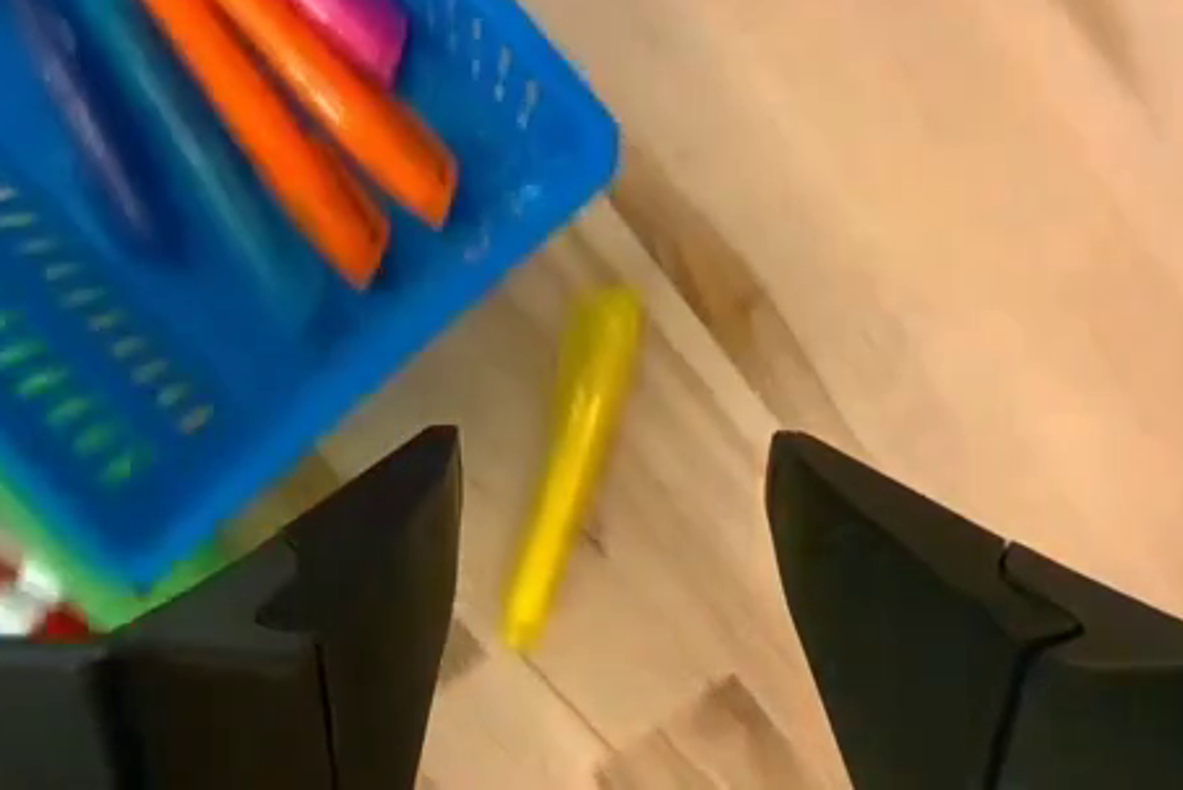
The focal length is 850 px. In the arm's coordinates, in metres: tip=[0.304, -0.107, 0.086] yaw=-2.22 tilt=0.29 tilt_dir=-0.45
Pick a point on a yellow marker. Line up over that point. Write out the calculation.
Yellow marker: at (571, 465)
Spot straight below the gripper: (622, 394)
Error right in the picture ≈ -0.011 m
Error up in the picture ≈ -0.016 m
Picture right, in the arm's axes = (cos(yaw), sin(yaw)) = (cos(-2.22), sin(-2.22)) = (-0.605, -0.797)
Picture up, in the arm's axes = (-sin(yaw), cos(yaw)) = (0.797, -0.605)
Move = error right × picture right + error up × picture up = -0.011 × (-0.605, -0.797) + (-0.016) × (0.797, -0.605) = (-0.006, 0.018) m
Target = tip + move = (0.304, -0.107) + (-0.006, 0.018) = (0.298, -0.089) m
Length of the move = √((-0.006)² + 0.018²) = 0.019 m
Lined up to begin with (within 0.02 m)? 0.019 < 0.02, so yes
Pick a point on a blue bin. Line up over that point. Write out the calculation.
Blue bin: at (108, 348)
Spot straight below the gripper: (622, 394)
Error right in the picture ≈ -0.106 m
Error up in the picture ≈ 0.011 m
Picture right, in the arm's axes = (cos(yaw), sin(yaw)) = (cos(-2.22), sin(-2.22)) = (-0.605, -0.797)
Picture up, in the arm's axes = (-sin(yaw), cos(yaw)) = (0.797, -0.605)
Move = error right × picture right + error up × picture up = -0.106 × (-0.605, -0.797) + 0.011 × (0.797, -0.605) = (0.073, 0.078) m
Target = tip + move = (0.304, -0.107) + (0.073, 0.078) = (0.377, -0.029) m
Length of the move = √(0.073² + 0.078²) = 0.107 m
Lined up to begin with (within 0.02 m)? 0.107 ≥ 0.02, so no
